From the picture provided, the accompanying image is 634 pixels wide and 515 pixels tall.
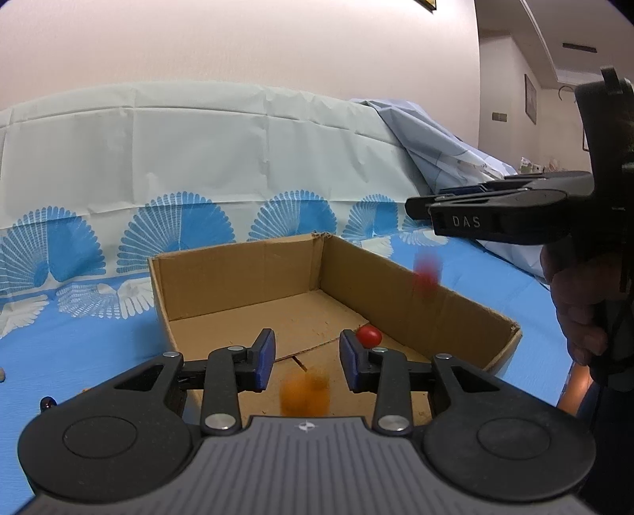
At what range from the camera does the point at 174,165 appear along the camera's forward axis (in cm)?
55.9

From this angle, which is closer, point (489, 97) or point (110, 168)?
point (110, 168)

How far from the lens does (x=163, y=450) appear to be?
46 mm

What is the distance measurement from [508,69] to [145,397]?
11.586 feet

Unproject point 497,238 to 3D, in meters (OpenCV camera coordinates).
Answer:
(0.100, -0.014, 0.134)

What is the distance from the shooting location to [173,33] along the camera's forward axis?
560 mm

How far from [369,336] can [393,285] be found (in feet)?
0.25

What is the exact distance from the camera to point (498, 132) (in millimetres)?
2354

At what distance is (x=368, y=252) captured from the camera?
41.7 centimetres

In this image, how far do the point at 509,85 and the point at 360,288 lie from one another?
10.478 ft

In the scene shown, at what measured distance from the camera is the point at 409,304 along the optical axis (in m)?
0.36

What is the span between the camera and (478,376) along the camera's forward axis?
0.249 feet

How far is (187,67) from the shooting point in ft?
2.06

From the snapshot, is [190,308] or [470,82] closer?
[190,308]

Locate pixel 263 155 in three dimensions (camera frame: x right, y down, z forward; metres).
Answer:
(-0.112, -0.267, 0.684)

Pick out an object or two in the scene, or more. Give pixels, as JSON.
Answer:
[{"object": "orange", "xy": [304, 395]}]

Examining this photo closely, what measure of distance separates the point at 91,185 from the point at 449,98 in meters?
1.74

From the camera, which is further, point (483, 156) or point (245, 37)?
point (483, 156)
